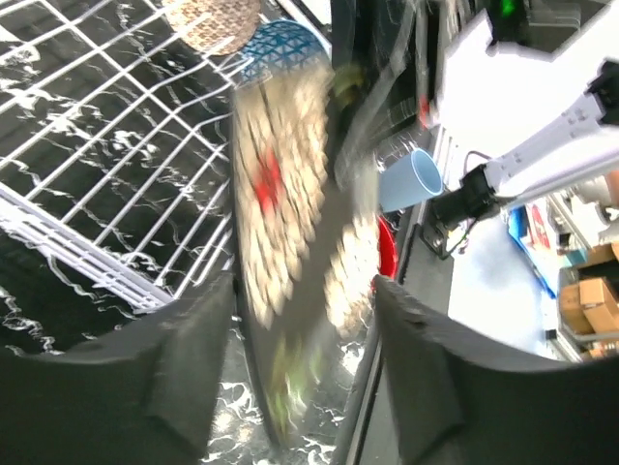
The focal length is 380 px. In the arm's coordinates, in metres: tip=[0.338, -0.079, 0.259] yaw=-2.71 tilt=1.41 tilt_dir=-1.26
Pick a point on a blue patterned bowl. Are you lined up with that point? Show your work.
Blue patterned bowl: at (282, 44)
Going straight down, the gripper lands at: (258, 307)
Error right in the picture ≈ 0.063 m
Error up in the picture ≈ 0.374 m
Picture right, in the arm's axes = (cos(yaw), sin(yaw)) = (cos(-2.71), sin(-2.71)) = (-0.908, -0.418)
Picture up, in the arm's axes = (-sin(yaw), cos(yaw)) = (0.418, -0.908)
Move = error right · picture right + error up · picture up = 0.063 · (-0.908, -0.418) + 0.374 · (0.418, -0.908) = (0.099, -0.366) m
Goal = tip + move = (0.338, -0.079) + (0.099, -0.366) = (0.437, -0.445) m
Distance to move = √(0.099² + (-0.366)²) = 0.379 m
Lined up (within 0.02 m)? 0.379 ≥ 0.02, so no
